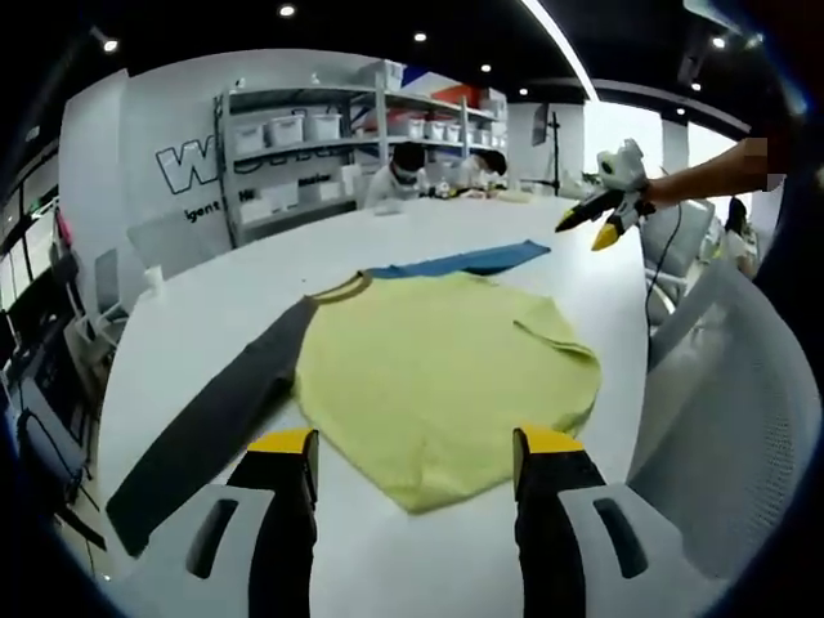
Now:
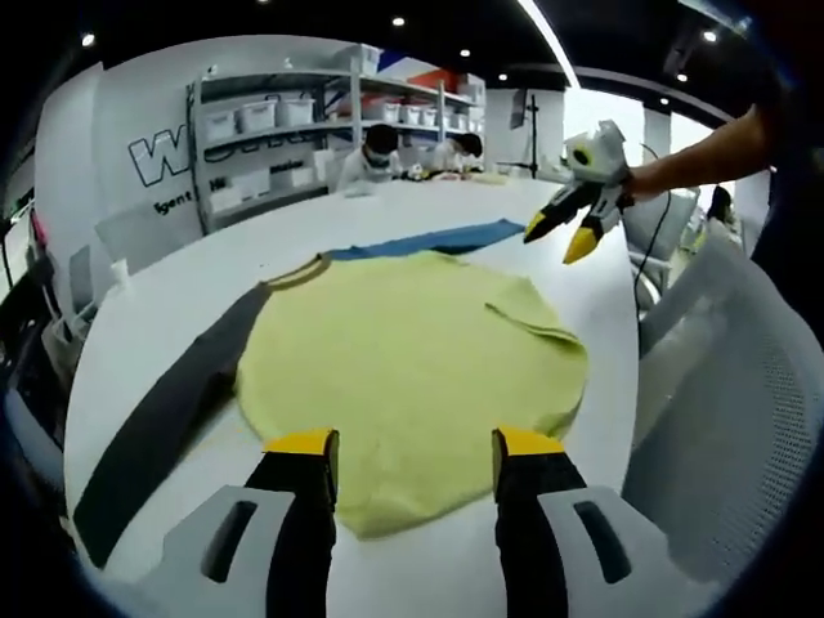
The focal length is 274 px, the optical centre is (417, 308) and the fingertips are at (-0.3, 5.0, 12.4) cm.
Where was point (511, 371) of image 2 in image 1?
[535, 379]
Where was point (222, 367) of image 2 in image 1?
[277, 373]
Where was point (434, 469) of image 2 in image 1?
[471, 457]
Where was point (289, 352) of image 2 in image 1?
[339, 361]
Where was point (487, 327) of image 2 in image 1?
[514, 342]
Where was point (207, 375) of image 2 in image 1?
[269, 380]
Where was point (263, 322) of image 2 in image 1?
[312, 334]
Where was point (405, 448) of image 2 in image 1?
[444, 441]
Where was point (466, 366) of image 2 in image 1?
[497, 374]
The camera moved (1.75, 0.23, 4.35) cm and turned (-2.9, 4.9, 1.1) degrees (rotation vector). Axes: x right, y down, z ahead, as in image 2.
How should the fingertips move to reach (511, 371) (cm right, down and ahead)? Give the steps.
Match in image 1: (535, 379)
Lens distortion: too large to triangulate
Depth ≈ 22.8 cm
Right of the camera ≈ 8.4 cm
Down from the camera ≈ 5.6 cm
Offset = (right, down, depth) − fingertips = (8.4, 5.6, 22.8) − (-0.3, 5.0, 12.4) = (8.7, 0.6, 10.4) cm
Between the fingers? no
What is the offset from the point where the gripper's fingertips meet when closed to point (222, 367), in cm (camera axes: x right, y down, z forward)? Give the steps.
Match in image 1: (277, 373)
Lens distortion: too large to triangulate
Depth ≈ 21.4 cm
Right of the camera ≈ -19.1 cm
Down from the camera ≈ 5.8 cm
Offset = (right, down, depth) − fingertips = (-19.1, 5.8, 21.4) − (-0.3, 5.0, 12.4) = (-18.8, 0.8, 9.0) cm
Between the fingers? no
